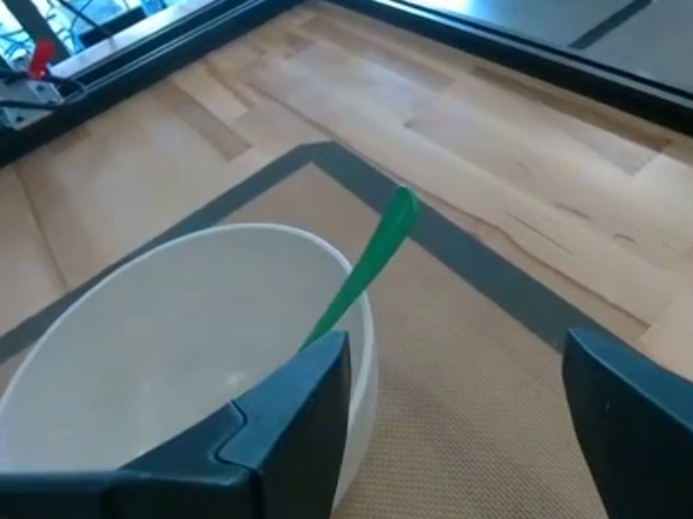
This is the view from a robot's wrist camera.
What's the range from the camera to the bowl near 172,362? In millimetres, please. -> 262 millimetres
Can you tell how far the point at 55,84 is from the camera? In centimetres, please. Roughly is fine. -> 57 centimetres
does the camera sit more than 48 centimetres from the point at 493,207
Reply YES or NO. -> NO
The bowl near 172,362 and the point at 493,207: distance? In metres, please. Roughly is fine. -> 0.19 metres
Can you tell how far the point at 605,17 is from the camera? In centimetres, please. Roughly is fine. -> 189 centimetres
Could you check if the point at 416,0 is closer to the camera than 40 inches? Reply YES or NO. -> YES
